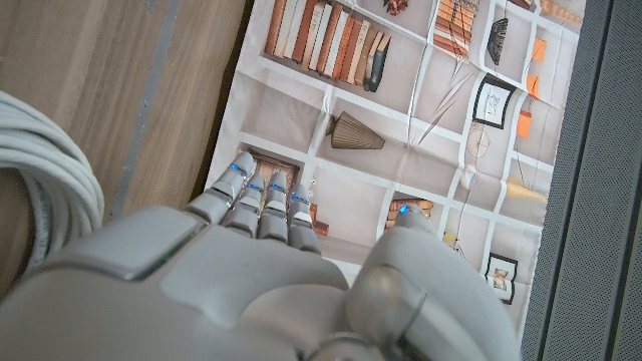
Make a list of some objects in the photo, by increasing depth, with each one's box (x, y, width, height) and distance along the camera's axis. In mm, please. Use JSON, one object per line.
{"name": "bookshelf print poster", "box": [207, 0, 378, 334], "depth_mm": 540}
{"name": "grey perforated metal panel", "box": [522, 1, 88, 360], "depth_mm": 1089}

